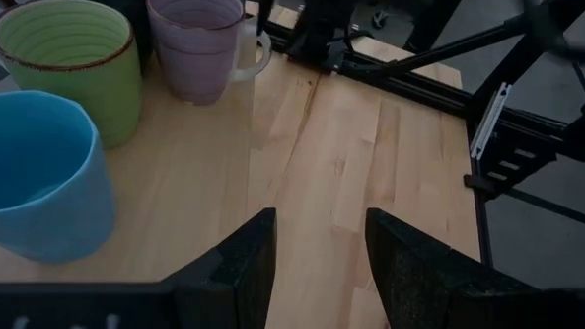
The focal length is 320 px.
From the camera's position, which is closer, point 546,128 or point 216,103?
point 216,103

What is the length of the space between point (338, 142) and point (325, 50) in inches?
8.48

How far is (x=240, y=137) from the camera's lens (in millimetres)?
336

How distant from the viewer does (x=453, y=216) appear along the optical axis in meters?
0.524

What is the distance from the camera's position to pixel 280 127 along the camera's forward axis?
1.831 feet

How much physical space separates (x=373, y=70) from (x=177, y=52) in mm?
477

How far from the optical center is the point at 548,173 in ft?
6.142

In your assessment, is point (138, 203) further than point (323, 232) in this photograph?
No

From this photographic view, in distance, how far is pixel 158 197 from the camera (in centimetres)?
27.7

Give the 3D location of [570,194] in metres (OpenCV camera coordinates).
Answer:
(1.612, 0.172, 1.805)

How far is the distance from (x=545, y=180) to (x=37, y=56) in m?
2.308

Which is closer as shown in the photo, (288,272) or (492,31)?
(288,272)

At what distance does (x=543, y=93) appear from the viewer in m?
2.471

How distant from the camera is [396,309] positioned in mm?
82

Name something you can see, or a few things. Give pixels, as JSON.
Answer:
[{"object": "green mug", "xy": [63, 58]}]

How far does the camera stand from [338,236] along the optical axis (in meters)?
0.459

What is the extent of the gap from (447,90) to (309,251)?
50.2 cm

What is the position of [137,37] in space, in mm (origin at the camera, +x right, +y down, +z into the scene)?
(-151, -124, 314)
